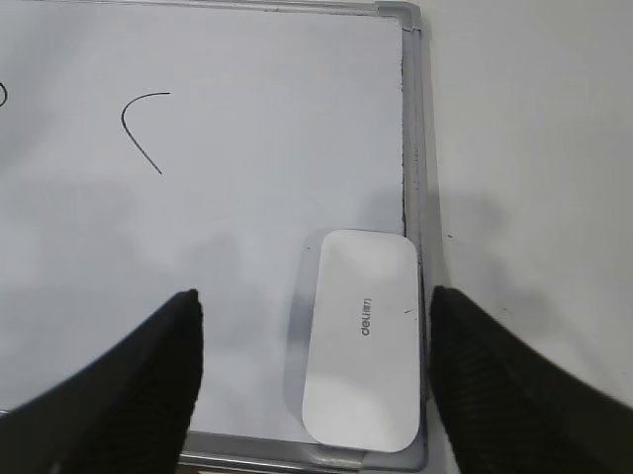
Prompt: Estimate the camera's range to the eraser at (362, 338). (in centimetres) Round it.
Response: The depth is 27 cm.

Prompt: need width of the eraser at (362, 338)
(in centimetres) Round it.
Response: Close to 6 cm.

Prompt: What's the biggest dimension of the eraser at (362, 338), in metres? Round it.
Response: 0.13 m or so.

